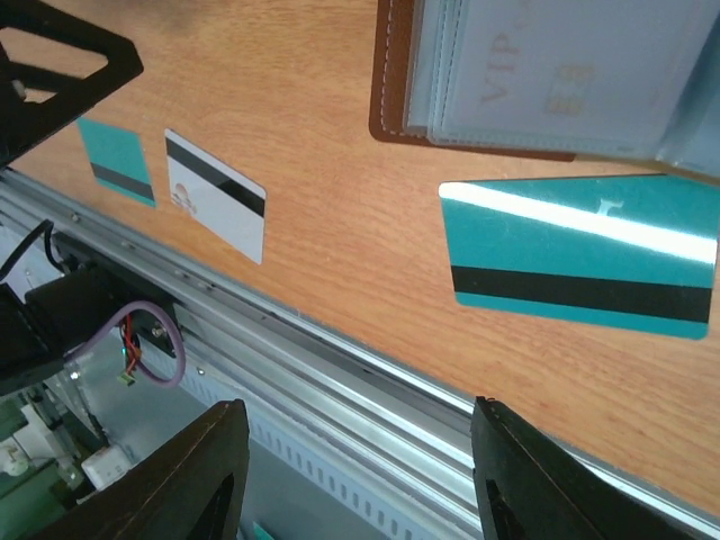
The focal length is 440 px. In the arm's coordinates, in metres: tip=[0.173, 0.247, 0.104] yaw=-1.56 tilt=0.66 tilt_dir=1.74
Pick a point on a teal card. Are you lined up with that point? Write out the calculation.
Teal card: at (611, 250)
Going straight down, the gripper lands at: (520, 249)
Gap right in the image ≈ 0.028 m
Gap up in the image ≈ 0.009 m
Image right, in the arm's axes = (cos(yaw), sin(yaw)) = (cos(-1.56), sin(-1.56)) = (0.011, -1.000)
Image up, in the arm's axes = (-sin(yaw), cos(yaw)) = (1.000, 0.011)
Move = gap right × image right + gap up × image up = 0.028 × (0.011, -1.000) + 0.009 × (1.000, 0.011) = (0.009, -0.028) m
New position = tip + move = (0.173, 0.247) + (0.009, -0.028) = (0.182, 0.219) m
Distance to move = √(0.009² + (-0.028)²) = 0.029 m
Lined up (within 0.02 m)? 0.029 ≥ 0.02, so no
